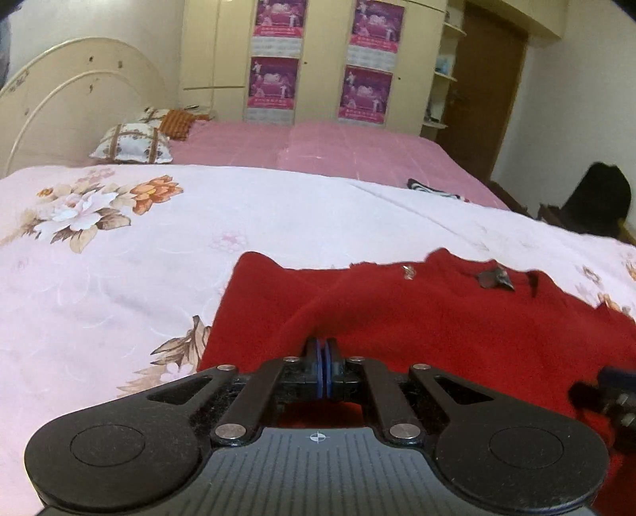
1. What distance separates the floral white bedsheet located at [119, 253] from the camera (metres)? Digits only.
0.214
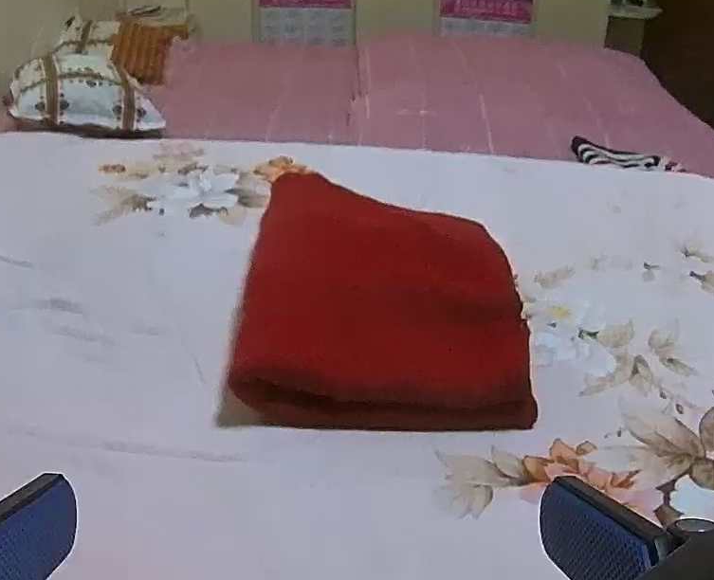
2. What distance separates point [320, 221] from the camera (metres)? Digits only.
0.612
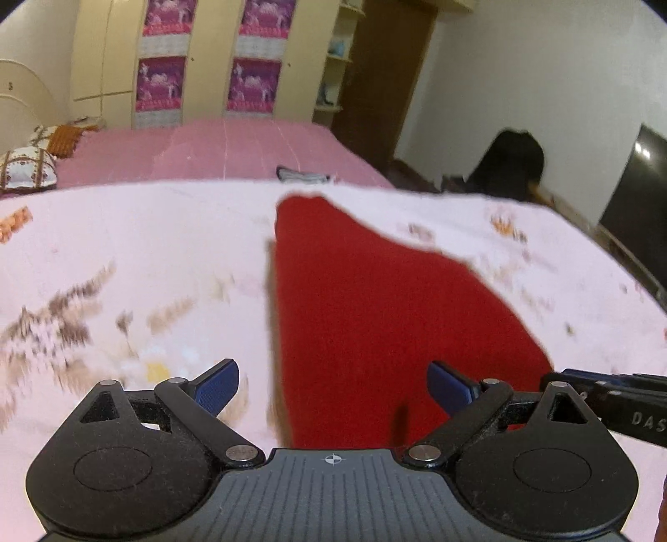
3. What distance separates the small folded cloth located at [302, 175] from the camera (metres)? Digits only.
1.071
